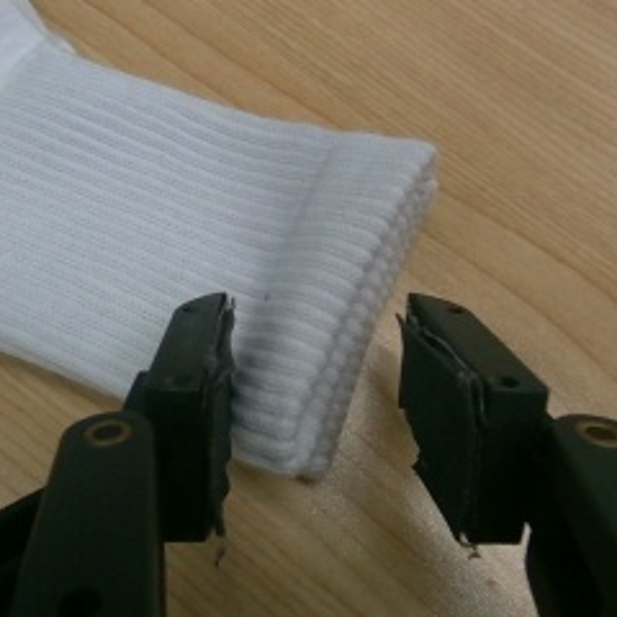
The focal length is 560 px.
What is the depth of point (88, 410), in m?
0.117
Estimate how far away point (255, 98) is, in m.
0.145
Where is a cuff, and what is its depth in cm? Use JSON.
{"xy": [304, 386], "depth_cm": 10.0}
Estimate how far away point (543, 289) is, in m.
0.124
